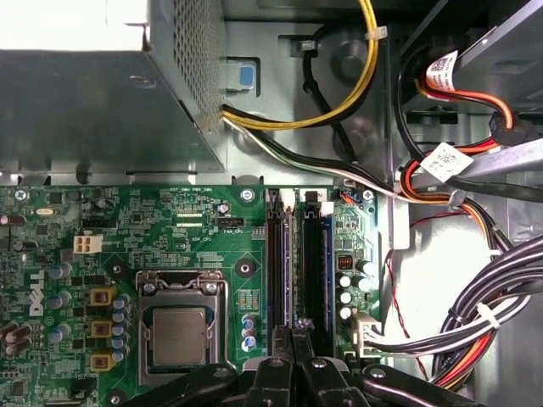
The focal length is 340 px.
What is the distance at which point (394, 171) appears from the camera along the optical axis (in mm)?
211

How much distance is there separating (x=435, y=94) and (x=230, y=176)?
0.12m

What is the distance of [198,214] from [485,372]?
21.3 cm

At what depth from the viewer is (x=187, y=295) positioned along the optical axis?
19.4cm

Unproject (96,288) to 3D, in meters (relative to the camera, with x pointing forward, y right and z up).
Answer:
(0.192, -0.100, -0.046)

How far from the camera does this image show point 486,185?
0.459 ft

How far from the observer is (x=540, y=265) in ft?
0.47

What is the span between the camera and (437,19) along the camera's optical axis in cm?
16.8

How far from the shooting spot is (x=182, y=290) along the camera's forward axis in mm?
195

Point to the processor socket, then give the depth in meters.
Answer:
(180, 335), 0.191 meters

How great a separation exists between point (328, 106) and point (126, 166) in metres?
0.13

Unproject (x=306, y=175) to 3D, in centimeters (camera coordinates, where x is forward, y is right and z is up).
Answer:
(21.0, 2.3, 2.0)

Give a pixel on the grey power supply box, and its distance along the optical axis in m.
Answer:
[94,111], 0.093 m

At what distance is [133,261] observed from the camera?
7.79 inches

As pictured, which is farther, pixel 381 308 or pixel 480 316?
pixel 381 308

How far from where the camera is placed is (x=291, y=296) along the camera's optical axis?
18.8 cm

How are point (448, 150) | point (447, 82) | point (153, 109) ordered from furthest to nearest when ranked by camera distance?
1. point (447, 82)
2. point (448, 150)
3. point (153, 109)

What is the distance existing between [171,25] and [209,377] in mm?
92

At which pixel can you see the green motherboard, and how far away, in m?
(213, 238), 0.201 m

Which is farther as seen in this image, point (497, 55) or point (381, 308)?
point (381, 308)
